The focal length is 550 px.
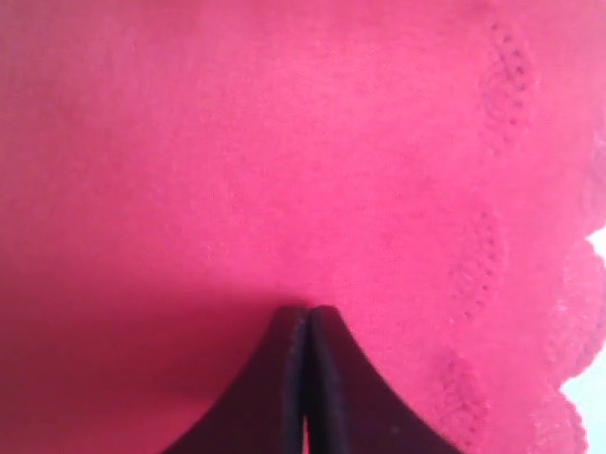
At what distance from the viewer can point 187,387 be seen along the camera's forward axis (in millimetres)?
117

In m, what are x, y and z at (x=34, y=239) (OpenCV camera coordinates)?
(-0.052, 0.002, 0.108)

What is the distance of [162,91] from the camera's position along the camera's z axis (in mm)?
106

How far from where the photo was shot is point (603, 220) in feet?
0.40

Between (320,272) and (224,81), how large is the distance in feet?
0.14

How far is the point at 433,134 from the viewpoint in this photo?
0.11 m

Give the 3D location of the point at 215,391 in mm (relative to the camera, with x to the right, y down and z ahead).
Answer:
(-18, 34, 118)

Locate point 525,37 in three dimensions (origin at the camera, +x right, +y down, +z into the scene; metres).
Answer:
(0.046, -0.039, 0.112)

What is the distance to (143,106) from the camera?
10.6 cm

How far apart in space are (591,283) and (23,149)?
0.400 feet

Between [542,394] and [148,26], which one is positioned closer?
[148,26]

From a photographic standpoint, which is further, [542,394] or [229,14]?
[542,394]

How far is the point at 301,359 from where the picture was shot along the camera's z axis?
0.10 meters

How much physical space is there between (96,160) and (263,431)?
0.06m

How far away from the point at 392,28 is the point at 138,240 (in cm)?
6.7

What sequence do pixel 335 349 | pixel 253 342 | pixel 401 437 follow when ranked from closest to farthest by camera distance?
pixel 401 437 < pixel 335 349 < pixel 253 342

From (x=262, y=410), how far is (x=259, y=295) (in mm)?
38

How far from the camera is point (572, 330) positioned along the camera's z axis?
0.12 meters

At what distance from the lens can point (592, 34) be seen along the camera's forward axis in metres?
0.11

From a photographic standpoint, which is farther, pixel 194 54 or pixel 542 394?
pixel 542 394

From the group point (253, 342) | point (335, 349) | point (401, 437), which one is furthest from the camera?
point (253, 342)

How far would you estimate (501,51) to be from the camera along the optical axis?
0.367ft

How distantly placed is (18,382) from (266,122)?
2.84 inches
